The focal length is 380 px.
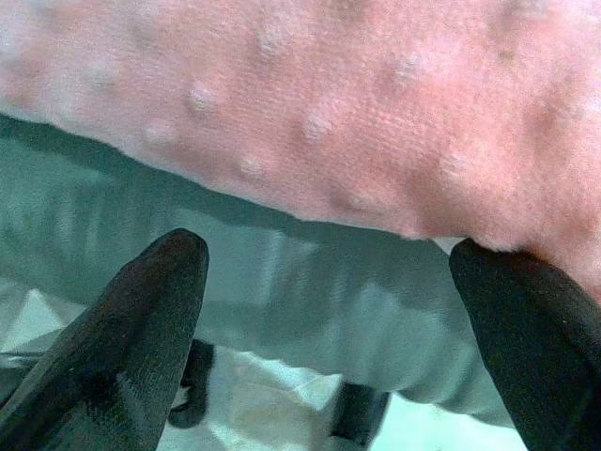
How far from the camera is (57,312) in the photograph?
0.652 metres

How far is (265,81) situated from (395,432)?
1.896ft

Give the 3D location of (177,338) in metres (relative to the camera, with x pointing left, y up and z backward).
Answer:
(0.026, -0.024, -0.079)

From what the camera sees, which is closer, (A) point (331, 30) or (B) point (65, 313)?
(A) point (331, 30)

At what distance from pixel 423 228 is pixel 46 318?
752 millimetres

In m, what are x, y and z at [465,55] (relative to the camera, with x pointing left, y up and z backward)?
(-0.029, 0.030, -0.067)

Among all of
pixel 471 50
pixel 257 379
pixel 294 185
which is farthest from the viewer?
pixel 257 379

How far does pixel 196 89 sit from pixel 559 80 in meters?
0.070

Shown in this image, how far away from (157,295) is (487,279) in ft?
0.218

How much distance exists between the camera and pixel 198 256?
0.092 metres

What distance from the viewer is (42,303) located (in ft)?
2.162

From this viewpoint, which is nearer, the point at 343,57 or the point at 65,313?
the point at 343,57

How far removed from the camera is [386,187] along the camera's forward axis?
82mm

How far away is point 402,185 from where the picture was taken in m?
0.080

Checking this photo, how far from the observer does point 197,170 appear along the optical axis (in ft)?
0.330

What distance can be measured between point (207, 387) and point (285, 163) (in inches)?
23.53

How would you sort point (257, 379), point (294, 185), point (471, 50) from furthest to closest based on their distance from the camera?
point (257, 379)
point (294, 185)
point (471, 50)

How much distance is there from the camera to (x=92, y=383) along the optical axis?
0.055 meters

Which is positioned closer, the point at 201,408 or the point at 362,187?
the point at 362,187

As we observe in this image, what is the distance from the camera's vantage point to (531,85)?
0.067 m

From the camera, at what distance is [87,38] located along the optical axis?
92mm

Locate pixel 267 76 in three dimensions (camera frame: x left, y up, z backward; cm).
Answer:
(0.7, 2.9, -7.6)
